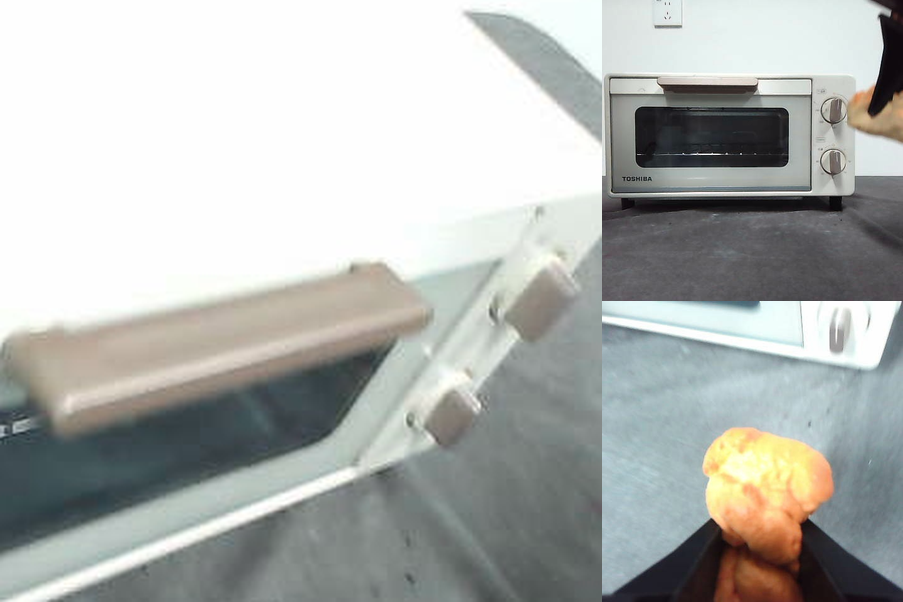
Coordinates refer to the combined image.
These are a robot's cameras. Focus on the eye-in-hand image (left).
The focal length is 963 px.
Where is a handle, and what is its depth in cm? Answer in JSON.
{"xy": [211, 347], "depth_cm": 25.8}
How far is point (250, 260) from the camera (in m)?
0.274
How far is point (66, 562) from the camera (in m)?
0.376
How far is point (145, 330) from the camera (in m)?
0.254
